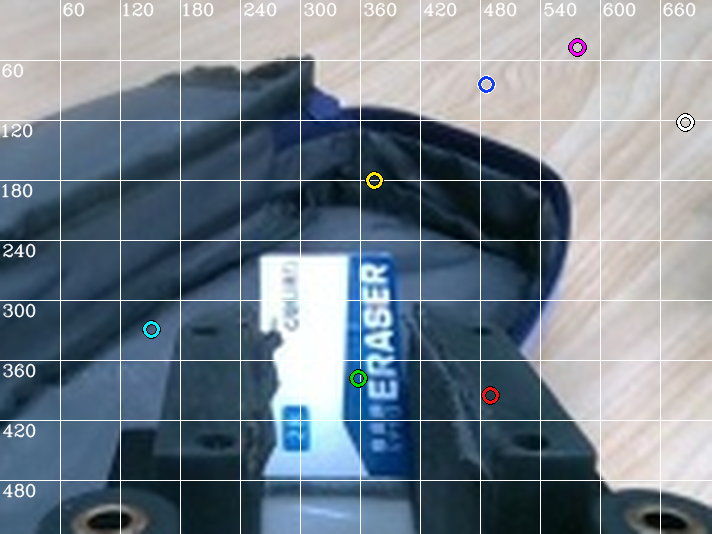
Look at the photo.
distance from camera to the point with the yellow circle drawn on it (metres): 0.313
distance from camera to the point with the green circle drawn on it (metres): 0.104
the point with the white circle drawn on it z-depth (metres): 0.407
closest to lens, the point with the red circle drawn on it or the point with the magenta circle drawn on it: point with the red circle drawn on it
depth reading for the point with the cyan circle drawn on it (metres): 0.254
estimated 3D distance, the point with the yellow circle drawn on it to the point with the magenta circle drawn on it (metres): 0.184
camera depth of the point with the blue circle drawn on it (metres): 0.413
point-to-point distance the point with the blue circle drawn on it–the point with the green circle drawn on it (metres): 0.327
